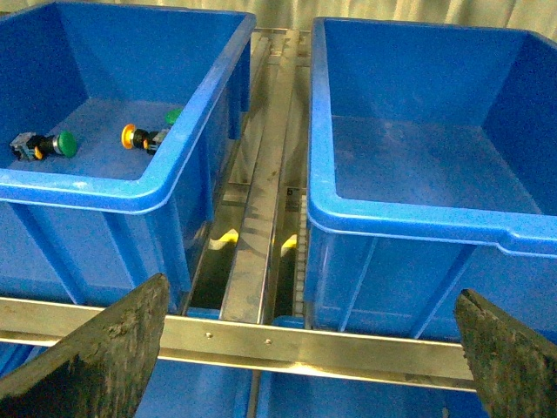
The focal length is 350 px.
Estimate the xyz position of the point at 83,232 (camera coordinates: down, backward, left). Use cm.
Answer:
(1.4, -25.5, 14.4)

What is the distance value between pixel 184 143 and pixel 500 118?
578 millimetres

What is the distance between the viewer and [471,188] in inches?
20.33

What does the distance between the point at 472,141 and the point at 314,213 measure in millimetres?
535

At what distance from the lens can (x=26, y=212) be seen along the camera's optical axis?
241 mm

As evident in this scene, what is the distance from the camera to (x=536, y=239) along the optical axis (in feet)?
0.64

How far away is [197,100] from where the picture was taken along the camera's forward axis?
31.6 centimetres

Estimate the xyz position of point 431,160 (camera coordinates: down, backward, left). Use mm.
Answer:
(-87, -566, -250)

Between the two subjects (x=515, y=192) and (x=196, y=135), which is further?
(x=515, y=192)

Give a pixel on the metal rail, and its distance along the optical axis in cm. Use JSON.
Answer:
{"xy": [261, 217], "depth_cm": 40.1}

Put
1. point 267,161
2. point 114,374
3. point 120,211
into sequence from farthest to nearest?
point 267,161 > point 120,211 > point 114,374

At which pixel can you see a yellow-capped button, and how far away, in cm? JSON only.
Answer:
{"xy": [140, 136], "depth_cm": 53.1}

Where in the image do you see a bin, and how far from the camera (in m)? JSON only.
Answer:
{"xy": [419, 232], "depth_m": 0.205}

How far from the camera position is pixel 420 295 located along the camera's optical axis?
0.891ft

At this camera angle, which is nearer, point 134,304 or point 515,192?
point 134,304

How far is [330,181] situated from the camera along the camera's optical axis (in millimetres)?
230

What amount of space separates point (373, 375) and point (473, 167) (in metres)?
0.40

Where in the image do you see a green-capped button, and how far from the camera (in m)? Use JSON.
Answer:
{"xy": [43, 144], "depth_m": 0.496}

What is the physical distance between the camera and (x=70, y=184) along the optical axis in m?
0.22

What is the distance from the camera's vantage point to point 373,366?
31.7cm

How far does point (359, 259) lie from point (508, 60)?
54.5 centimetres
